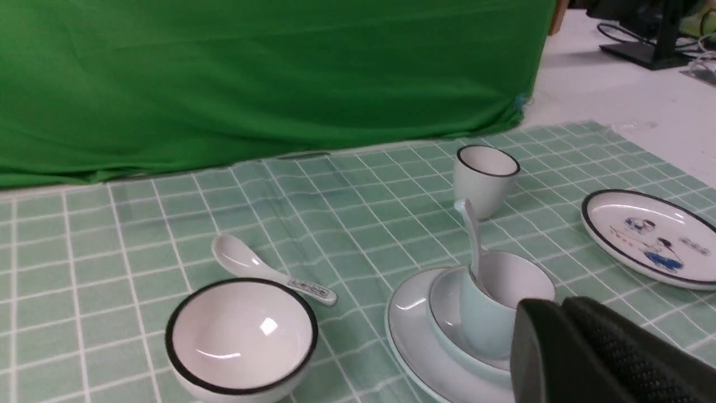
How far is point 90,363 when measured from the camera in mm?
406

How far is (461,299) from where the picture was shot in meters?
0.43

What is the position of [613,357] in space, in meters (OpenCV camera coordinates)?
(0.047, 0.027, 0.093)

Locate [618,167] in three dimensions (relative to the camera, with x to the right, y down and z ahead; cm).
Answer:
(42.5, -6.7, 83.4)

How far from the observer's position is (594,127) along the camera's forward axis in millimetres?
954

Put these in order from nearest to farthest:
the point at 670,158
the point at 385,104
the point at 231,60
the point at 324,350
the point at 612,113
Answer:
the point at 324,350 → the point at 231,60 → the point at 385,104 → the point at 670,158 → the point at 612,113

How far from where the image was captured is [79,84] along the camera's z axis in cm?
54.8

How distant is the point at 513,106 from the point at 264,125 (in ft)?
1.50

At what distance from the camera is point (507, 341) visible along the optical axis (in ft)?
1.37

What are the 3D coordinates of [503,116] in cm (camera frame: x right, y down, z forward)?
(25.3, -16.1, 88.9)

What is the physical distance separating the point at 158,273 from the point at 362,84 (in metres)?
0.38

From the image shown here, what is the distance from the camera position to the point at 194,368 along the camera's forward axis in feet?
1.19

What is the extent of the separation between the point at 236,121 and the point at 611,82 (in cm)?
95.2

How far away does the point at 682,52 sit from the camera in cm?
134.7

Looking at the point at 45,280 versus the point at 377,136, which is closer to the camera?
the point at 45,280

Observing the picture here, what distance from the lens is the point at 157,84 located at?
0.58 meters

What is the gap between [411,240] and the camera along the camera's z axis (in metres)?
0.59

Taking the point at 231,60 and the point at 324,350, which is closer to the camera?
the point at 324,350

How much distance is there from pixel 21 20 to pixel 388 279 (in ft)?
1.46

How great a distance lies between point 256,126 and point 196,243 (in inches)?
7.69

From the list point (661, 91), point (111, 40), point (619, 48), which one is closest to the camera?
point (111, 40)

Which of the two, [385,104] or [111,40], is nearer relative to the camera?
[111,40]

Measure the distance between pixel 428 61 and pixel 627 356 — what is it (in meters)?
0.70
